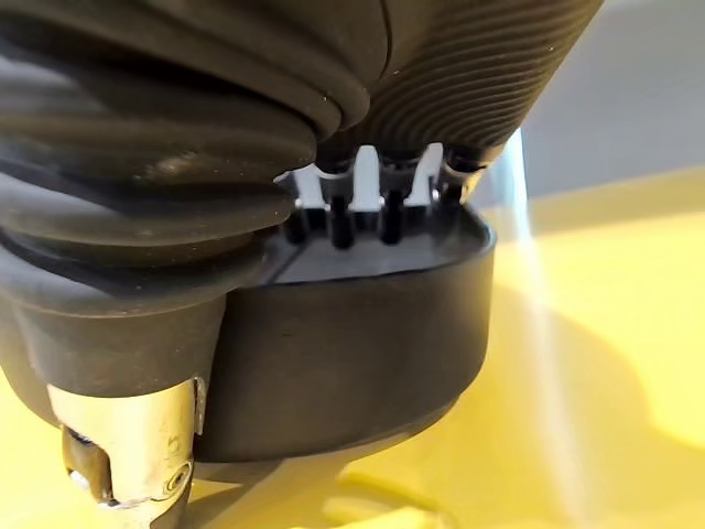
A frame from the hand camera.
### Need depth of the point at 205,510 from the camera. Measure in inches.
4.7in

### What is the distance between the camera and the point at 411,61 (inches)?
2.5in

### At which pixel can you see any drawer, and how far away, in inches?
drawer not found

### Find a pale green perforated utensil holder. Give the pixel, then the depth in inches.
not in the image

